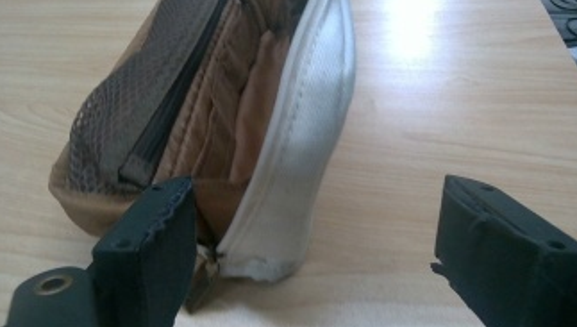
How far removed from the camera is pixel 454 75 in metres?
0.271

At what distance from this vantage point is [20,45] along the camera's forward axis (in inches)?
13.63

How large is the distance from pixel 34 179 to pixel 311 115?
19.8 centimetres

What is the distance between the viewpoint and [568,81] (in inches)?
10.19

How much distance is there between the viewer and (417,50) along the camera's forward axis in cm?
29.6

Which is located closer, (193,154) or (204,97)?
(193,154)

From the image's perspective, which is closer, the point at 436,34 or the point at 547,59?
the point at 547,59

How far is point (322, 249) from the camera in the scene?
0.183 m

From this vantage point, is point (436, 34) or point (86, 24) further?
point (86, 24)

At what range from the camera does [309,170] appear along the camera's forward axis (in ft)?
0.400

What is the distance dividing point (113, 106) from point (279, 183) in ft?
0.305

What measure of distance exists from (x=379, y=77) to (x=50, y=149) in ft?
0.734

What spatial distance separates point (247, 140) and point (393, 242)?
0.098 meters

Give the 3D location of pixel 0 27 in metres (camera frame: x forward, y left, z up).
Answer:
(0.374, 0.278, 0.131)

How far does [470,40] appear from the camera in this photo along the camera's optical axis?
0.301 metres

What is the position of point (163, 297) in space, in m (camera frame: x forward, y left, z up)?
(0.074, 0.024, -0.026)

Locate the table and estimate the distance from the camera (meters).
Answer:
(461, 99), 0.253 meters

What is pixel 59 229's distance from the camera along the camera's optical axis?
0.200 m
